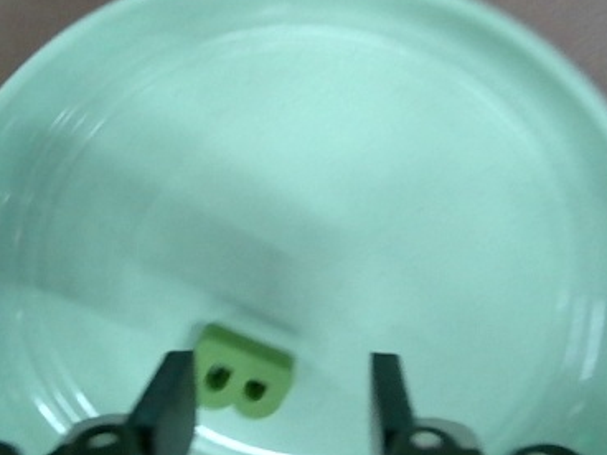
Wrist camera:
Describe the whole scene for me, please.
A glossy pale mint-green plate fills most of the view, with a brown surface showing at the top corners. A small green B-shaped piece with two holes lies on it near the bottom. Two dark gripper fingers come in from the lower edge, one on either side of the piece.
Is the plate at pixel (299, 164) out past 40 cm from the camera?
no
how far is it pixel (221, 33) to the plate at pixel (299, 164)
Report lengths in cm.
4.1 cm
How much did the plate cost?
Can't tell from the photo.
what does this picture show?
A gripper's dark fingers over a light green plate that has a small green B-shaped piece on it.
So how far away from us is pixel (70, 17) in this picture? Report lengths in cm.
16.7 cm
